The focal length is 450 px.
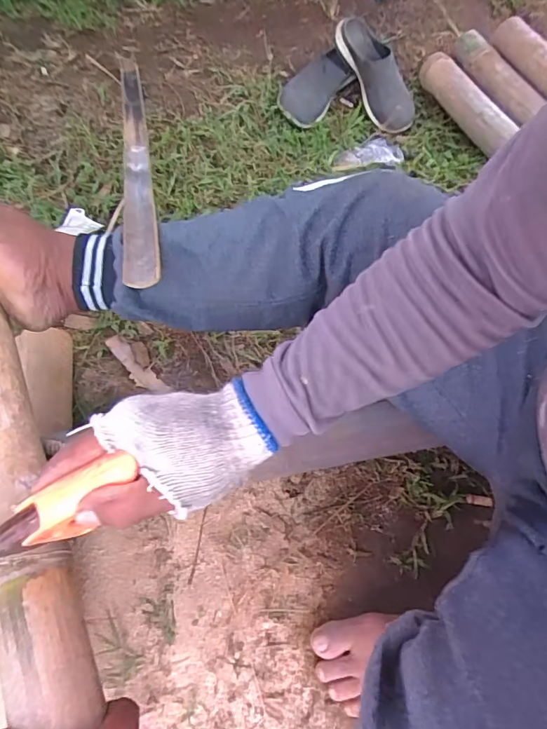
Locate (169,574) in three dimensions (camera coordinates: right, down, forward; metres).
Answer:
(-0.121, 0.244, 0.524)

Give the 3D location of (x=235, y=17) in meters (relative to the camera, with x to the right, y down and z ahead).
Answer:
(-0.095, -0.868, 1.127)

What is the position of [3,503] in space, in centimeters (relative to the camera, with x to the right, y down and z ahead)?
(-22.8, 11.7, 38.0)

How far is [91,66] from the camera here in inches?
40.07

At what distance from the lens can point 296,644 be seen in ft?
1.624

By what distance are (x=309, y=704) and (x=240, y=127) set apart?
100.8cm

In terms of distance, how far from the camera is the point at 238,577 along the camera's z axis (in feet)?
1.712

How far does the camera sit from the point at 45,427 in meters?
0.547

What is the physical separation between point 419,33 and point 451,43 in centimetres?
9.5

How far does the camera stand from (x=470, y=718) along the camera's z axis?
0.518ft

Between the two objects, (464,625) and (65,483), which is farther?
(65,483)

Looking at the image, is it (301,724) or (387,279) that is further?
(301,724)

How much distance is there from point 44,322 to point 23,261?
0.068 meters

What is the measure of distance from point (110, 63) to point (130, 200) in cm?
68.8

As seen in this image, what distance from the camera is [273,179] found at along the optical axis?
906 mm

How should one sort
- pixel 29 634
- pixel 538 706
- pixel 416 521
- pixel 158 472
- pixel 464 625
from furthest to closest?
pixel 416 521
pixel 29 634
pixel 158 472
pixel 464 625
pixel 538 706

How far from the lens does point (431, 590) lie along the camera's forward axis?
0.540 meters

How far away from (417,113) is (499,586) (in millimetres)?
1107

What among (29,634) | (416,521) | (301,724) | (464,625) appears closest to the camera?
(464,625)

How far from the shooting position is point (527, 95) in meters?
0.918

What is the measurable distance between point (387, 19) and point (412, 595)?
4.327ft

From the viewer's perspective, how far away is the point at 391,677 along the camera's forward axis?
0.748ft

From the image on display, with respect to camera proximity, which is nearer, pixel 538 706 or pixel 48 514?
pixel 538 706
